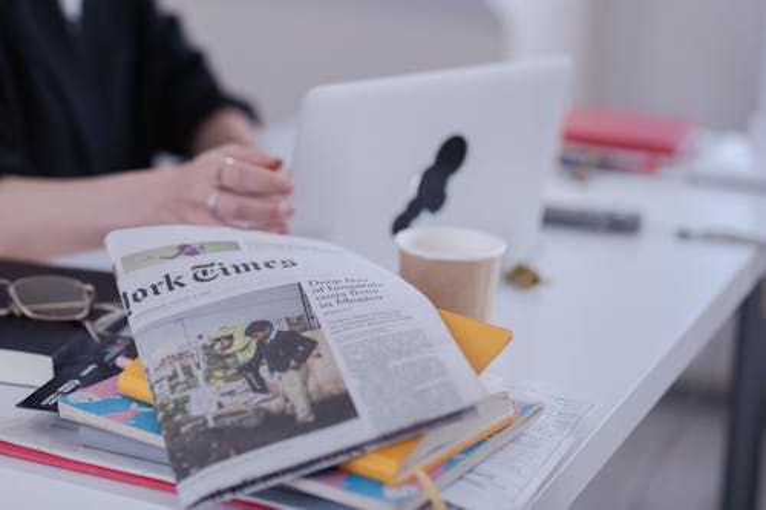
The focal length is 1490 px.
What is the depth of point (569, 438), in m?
1.01
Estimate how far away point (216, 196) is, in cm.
123.3
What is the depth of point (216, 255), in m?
1.06
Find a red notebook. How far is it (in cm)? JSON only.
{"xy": [628, 130], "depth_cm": 208.2}
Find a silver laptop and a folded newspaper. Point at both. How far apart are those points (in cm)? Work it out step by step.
Silver laptop: at (428, 153), depth ≈ 124.3 cm
Folded newspaper: at (281, 353), depth ≈ 96.5 cm
Offset across the image ≈ 18.1 cm
Depth offset = 124.3 − 96.5 = 27.8 cm
Total distance = √(offset across the image² + depth offset²) = √(18.1² + 27.8²) = 33.2 cm
